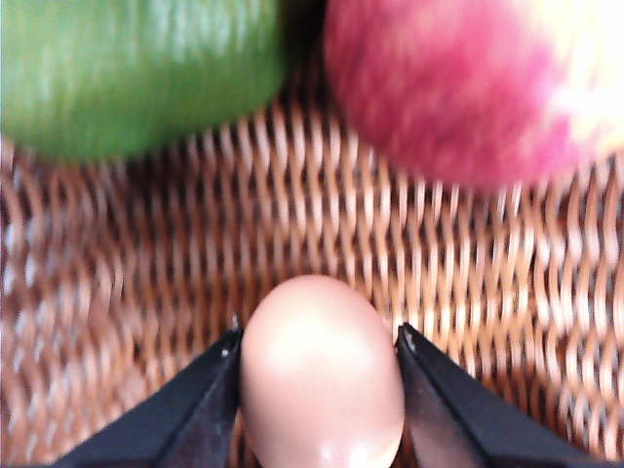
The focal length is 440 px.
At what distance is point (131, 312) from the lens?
13.8 cm

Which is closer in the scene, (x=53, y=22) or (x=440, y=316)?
(x=53, y=22)

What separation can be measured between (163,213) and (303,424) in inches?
2.95

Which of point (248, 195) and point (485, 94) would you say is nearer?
point (485, 94)

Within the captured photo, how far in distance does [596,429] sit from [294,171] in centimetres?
12.0

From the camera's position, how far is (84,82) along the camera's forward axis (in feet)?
0.266

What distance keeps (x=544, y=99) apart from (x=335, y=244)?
0.082m

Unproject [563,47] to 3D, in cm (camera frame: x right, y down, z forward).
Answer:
(3.3, -2.6, 6.2)

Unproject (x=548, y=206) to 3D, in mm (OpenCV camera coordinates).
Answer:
(67, -8, 134)

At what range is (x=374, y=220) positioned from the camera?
0.138m

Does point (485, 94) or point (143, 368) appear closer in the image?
point (485, 94)

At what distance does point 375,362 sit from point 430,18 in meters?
0.072

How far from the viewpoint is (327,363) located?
9.8cm

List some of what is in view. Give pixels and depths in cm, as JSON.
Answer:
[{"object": "egg", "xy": [322, 375], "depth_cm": 9.8}]

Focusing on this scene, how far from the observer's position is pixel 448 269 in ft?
0.464

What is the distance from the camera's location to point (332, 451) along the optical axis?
9.6 centimetres

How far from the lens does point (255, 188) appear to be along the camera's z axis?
0.135 metres

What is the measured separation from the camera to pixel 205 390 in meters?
0.090
